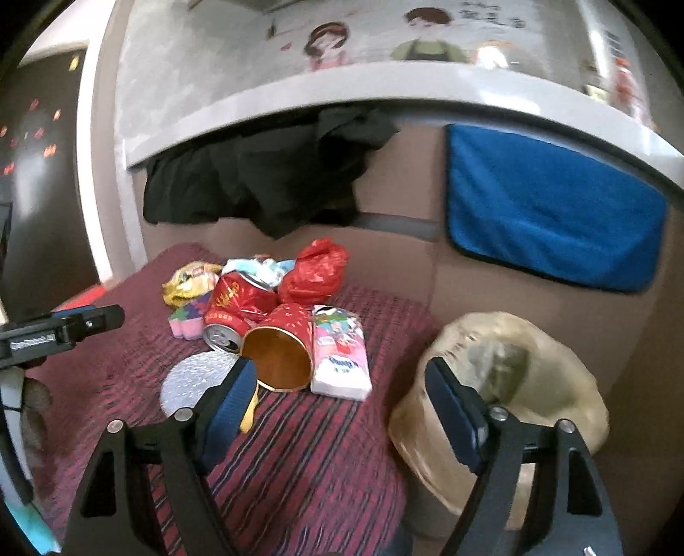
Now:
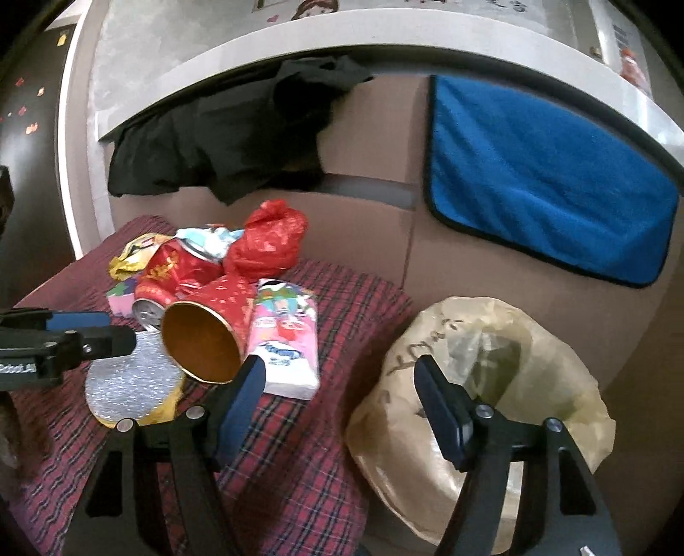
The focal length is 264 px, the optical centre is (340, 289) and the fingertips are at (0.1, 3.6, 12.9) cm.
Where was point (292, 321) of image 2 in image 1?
[346, 339]
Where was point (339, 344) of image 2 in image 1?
[382, 356]
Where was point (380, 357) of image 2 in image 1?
[414, 364]
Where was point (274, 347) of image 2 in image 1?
[335, 359]
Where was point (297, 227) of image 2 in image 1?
[341, 260]
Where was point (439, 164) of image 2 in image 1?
[456, 203]
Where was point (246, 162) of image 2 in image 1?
[292, 202]
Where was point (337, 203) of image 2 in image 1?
[371, 237]
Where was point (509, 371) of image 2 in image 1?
[521, 374]
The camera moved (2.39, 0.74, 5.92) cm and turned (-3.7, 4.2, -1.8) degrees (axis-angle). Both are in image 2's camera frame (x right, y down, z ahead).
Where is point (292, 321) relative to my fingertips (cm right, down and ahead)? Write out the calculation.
In image 1: (346, 339)
Lens distortion: small
Corrected for the turn = (346, 339) rotated by (3.7, -4.2, 1.8) degrees = (325, 321)
Shift in x = 325 - 292 = 33 px
Pixels from centre = 325 - 340 = -15 px
Depth = (focal length * move right - pixels from centre * move ahead) / shift = (264 * 2.39 - (-15) * 5.92) / 33 = (630.96 - (-88.8)) / 33 = 719.76 / 33 = 21.8 cm
Right of the camera = (x - centre x) * depth / focal length = (292 - 340) * 21.8 / 264 = -4.0 cm
Down from the camera = (y - centre y) * depth / focal length = (321 - 289) * 21.8 / 264 = 2.6 cm
Offset = (right, down, depth) - fingertips = (-4.0, 2.6, 21.8) - (0.1, 3.6, 12.9) = (-4.1, -1.0, 8.9) cm
Between the fingers? no
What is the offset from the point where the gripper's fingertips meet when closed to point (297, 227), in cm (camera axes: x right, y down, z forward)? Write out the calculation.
In image 1: (341, 260)
Lens distortion: small
Corrected for the turn = (341, 260) rotated by (3.7, -4.2, 1.8) degrees = (323, 242)
Shift in x = 323 - 297 = 26 px
Pixels from centre = 323 - 340 = -17 px
Depth = (focal length * move right - pixels from centre * move ahead) / shift = (264 * 2.39 - (-17) * 5.92) / 26 = (630.96 - (-100.64)) / 26 = 731.6 / 26 = 28.1 cm
Right of the camera: about -4.7 cm
Down from the camera: about -6.9 cm
Offset = (right, down, depth) - fingertips = (-4.7, -6.9, 28.1) - (0.1, 3.6, 12.9) = (-4.8, -10.5, 15.2) cm
Between the fingers? no
